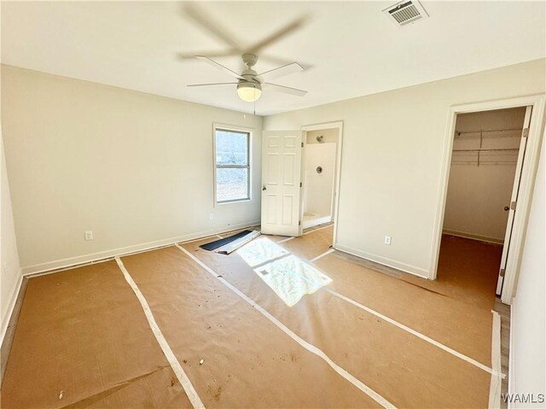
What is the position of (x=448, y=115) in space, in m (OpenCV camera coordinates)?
(2.03, -1.03, 2.73)

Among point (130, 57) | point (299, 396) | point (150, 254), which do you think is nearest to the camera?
point (299, 396)

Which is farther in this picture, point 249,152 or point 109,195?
point 249,152

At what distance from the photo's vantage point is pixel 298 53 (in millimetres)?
2172

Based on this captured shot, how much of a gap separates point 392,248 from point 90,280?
3.92 meters

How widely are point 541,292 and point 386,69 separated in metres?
2.29

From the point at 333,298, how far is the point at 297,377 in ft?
3.59

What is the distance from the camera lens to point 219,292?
8.73ft

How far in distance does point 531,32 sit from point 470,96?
85cm

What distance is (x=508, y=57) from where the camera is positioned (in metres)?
2.15

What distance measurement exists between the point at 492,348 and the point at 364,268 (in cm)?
155

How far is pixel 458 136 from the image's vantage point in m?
4.77

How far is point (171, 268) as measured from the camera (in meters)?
3.19

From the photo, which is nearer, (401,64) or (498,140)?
(401,64)

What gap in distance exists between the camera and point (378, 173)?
3.41 m

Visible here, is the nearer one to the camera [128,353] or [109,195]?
[128,353]

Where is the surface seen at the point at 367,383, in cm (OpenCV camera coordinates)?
(63, 120, 157)

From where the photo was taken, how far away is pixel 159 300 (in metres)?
2.47

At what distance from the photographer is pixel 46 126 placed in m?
2.81

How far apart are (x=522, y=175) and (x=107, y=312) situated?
168 inches

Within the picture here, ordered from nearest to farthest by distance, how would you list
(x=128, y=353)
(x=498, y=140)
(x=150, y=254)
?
1. (x=128, y=353)
2. (x=150, y=254)
3. (x=498, y=140)

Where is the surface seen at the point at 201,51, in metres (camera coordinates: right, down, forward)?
(-0.66, -1.43, 2.20)

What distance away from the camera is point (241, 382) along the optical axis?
157 centimetres
